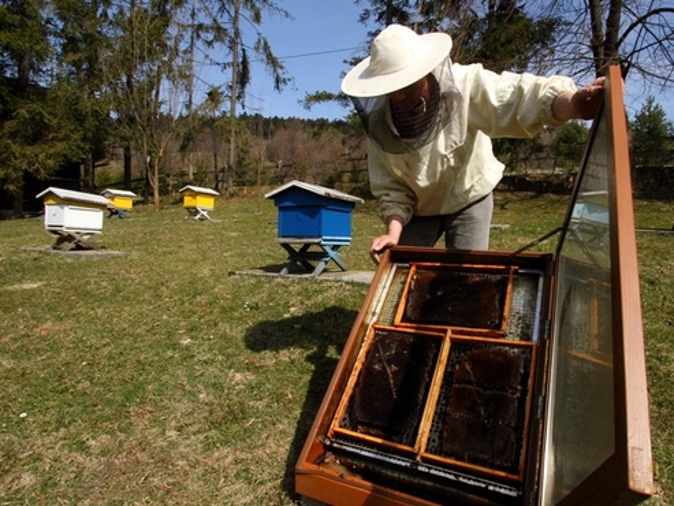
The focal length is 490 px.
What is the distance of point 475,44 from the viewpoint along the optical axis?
1303 centimetres

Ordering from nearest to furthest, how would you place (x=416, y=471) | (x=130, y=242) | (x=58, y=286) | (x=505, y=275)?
(x=416, y=471) < (x=505, y=275) < (x=58, y=286) < (x=130, y=242)

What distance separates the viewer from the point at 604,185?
1.09m

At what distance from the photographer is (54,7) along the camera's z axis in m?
19.2

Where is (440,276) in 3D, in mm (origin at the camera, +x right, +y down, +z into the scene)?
(431, 99, 1990)

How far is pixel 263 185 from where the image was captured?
21.6m

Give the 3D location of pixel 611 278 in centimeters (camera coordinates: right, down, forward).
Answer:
(48, 4, 83)

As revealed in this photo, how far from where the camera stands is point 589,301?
3.55ft

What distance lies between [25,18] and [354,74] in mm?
21250

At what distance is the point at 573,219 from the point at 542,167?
590 inches

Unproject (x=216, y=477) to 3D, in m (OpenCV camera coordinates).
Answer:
(-0.49, 0.92, 2.01)

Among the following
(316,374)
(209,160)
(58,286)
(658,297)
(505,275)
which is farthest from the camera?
(209,160)

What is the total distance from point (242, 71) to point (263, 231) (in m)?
13.5

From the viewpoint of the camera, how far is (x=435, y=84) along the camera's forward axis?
6.09ft

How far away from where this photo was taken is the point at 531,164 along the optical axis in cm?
1538

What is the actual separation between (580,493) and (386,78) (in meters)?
1.49

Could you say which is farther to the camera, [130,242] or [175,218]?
[175,218]

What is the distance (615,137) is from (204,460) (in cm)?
199

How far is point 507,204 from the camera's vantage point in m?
13.6

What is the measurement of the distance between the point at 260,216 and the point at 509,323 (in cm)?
1278

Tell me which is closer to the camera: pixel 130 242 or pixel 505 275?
pixel 505 275

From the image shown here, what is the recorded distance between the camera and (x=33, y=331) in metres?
3.80

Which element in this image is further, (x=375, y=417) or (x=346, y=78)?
(x=346, y=78)
